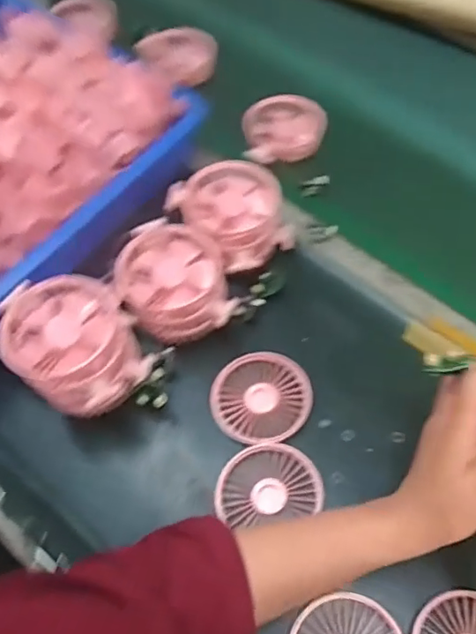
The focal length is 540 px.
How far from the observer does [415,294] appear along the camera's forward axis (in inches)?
21.58

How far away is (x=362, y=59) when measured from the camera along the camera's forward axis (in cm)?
72.5

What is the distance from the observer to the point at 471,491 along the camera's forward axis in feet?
1.086

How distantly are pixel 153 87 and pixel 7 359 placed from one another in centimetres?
33.5

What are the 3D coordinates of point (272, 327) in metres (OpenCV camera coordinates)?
(0.036, 0.011, 0.541)

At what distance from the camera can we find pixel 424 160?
0.694m

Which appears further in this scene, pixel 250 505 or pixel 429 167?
pixel 429 167

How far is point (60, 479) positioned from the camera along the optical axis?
1.568 feet

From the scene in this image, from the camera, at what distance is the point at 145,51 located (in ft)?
2.363

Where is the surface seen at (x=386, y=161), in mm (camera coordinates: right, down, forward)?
(195, -202, 704)

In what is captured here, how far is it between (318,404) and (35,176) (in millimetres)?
340

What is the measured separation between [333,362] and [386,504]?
169 millimetres

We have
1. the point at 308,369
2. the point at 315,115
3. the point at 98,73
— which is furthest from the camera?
the point at 315,115

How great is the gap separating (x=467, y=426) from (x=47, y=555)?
0.354 m

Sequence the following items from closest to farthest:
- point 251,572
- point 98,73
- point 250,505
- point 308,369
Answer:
point 251,572, point 250,505, point 308,369, point 98,73

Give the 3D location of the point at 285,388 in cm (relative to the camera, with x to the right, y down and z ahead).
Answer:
(4.5, 6.7, 50.1)

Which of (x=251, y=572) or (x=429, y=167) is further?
(x=429, y=167)

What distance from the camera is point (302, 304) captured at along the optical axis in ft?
1.791

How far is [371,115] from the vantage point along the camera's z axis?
0.695 meters

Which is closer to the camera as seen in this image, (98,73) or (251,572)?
(251,572)

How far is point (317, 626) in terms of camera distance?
1.311 feet

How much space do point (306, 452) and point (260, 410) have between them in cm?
5.7

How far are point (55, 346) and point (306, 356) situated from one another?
0.746 feet
